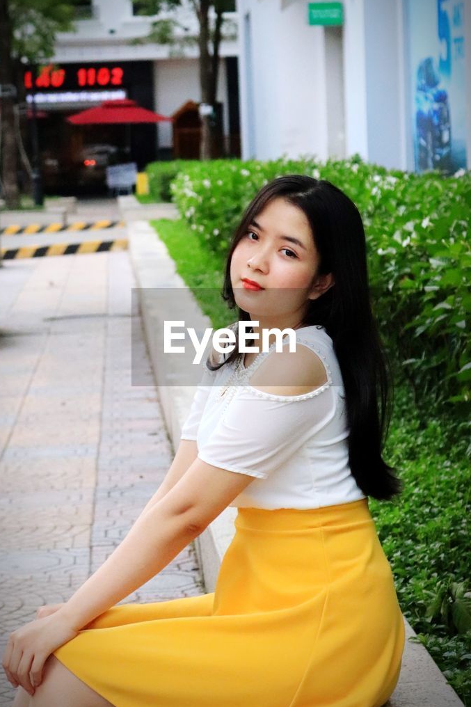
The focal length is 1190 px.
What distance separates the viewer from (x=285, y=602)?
239cm

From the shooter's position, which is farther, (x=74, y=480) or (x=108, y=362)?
(x=108, y=362)

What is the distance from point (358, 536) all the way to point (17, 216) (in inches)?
968

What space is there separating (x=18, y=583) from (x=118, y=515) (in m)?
0.87

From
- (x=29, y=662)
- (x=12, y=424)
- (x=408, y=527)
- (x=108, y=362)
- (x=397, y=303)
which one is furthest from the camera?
(x=108, y=362)

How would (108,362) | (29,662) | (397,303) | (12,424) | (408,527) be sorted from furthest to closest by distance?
(108,362)
(12,424)
(397,303)
(408,527)
(29,662)

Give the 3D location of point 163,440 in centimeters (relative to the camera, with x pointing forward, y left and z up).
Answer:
(694, 42, -51)

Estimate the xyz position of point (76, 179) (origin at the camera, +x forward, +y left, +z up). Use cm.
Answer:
(4194, 563, 619)

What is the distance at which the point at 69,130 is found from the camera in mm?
41292

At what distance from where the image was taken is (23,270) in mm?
17554

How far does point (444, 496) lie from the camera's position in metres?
4.63

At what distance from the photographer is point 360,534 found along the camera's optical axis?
246 centimetres

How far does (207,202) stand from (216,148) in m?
21.1

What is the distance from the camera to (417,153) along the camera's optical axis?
40.7 feet

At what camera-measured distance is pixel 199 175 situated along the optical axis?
17.0 metres

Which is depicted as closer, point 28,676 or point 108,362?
point 28,676

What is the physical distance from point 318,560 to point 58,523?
3.23 m

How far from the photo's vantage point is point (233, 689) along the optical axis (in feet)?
7.55

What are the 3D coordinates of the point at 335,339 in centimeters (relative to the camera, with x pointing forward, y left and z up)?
(258, -22, 3)

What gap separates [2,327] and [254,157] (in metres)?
11.9

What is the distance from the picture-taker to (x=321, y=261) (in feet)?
8.29

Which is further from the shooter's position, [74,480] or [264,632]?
[74,480]

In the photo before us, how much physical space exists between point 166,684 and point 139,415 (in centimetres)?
540
